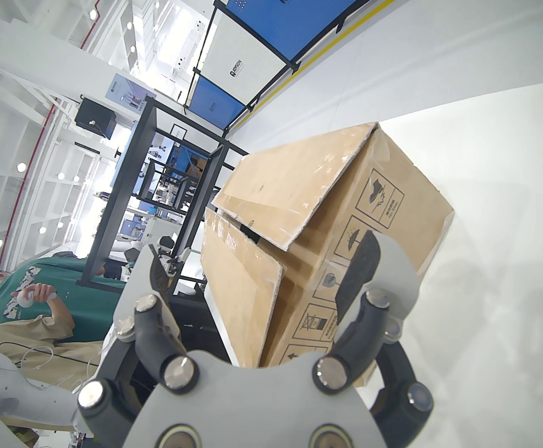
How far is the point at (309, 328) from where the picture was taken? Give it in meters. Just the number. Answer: 0.174
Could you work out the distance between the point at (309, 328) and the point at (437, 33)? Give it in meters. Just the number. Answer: 1.729
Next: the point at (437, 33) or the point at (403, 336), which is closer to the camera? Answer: point at (403, 336)
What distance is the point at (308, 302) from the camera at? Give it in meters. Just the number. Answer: 0.164
